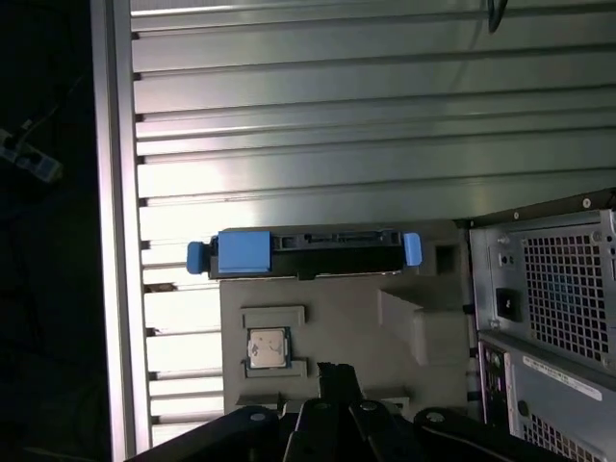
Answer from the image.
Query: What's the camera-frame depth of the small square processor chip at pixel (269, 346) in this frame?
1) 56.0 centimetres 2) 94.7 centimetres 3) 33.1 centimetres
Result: 3
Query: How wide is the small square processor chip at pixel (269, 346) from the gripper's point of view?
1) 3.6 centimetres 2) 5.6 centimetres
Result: 1
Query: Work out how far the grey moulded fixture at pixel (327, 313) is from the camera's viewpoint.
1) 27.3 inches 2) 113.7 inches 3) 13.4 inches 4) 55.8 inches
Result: 3
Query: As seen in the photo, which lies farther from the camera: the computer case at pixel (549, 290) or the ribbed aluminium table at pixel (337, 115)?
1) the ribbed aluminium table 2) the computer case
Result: 1
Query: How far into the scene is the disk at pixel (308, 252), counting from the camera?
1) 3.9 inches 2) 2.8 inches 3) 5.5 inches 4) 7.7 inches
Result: 4
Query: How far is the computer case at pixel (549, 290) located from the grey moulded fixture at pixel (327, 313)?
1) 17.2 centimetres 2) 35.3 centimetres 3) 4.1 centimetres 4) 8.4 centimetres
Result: 1
